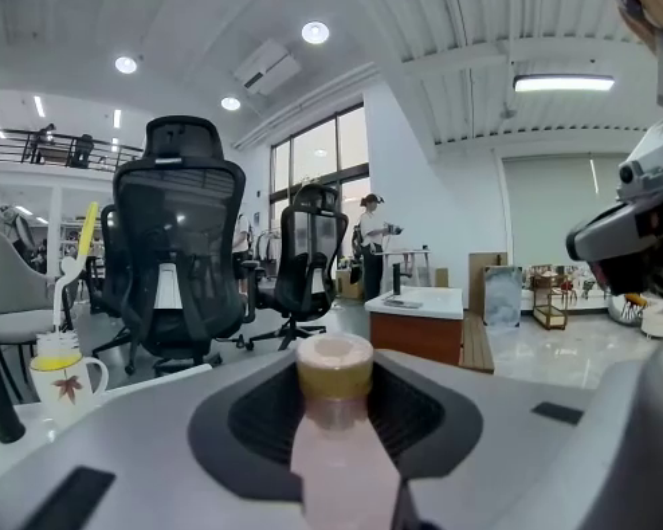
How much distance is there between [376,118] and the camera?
11.040 ft

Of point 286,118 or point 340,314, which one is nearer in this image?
point 340,314

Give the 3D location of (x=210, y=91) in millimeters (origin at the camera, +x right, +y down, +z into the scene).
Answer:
(-3055, -4321, 3614)

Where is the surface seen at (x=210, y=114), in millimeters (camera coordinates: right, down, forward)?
(-3203, -3931, 4054)

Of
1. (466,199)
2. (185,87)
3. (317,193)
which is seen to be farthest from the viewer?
(185,87)

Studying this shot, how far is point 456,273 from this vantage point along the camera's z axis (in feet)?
9.74

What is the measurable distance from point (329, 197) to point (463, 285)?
2.84 m

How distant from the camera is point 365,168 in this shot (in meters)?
3.80

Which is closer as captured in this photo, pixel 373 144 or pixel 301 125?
pixel 373 144

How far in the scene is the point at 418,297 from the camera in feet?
3.31

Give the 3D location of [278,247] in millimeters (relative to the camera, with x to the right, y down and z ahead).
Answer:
(-1298, -423, 4860)

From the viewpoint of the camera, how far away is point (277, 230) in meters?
5.05

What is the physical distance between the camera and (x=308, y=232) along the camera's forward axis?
116.0cm

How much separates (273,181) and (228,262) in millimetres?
5227

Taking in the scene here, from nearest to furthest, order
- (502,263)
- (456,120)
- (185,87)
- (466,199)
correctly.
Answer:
(456,120), (502,263), (466,199), (185,87)

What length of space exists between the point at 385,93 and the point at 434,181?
6.981 feet

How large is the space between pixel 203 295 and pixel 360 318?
5.984 ft

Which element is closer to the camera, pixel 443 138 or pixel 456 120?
pixel 456 120

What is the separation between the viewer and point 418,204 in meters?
3.19

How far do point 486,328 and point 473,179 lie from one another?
224.6 centimetres

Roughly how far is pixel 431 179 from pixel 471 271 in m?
1.64

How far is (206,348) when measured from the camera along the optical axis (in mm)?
638

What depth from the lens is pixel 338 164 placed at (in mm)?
4134
